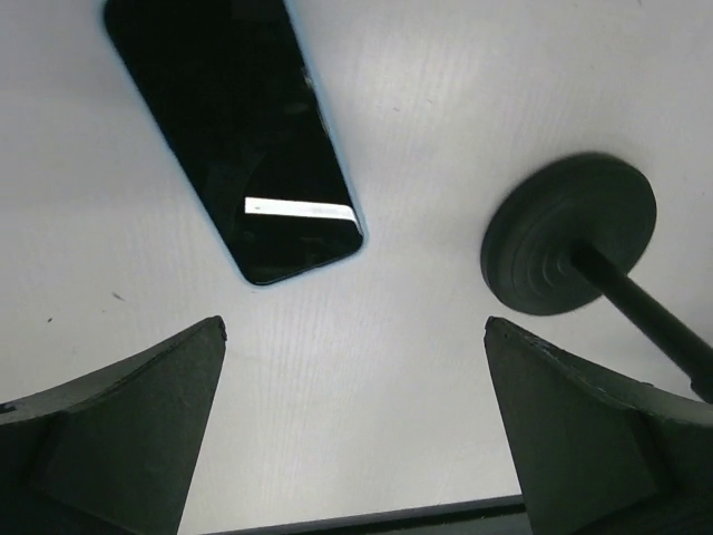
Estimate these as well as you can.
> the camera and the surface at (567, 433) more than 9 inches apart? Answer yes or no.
No
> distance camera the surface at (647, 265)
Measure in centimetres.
31.3 centimetres
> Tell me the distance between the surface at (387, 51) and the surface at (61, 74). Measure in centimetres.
13.8 centimetres
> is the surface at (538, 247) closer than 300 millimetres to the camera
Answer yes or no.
Yes
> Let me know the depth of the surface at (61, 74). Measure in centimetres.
17.8 centimetres
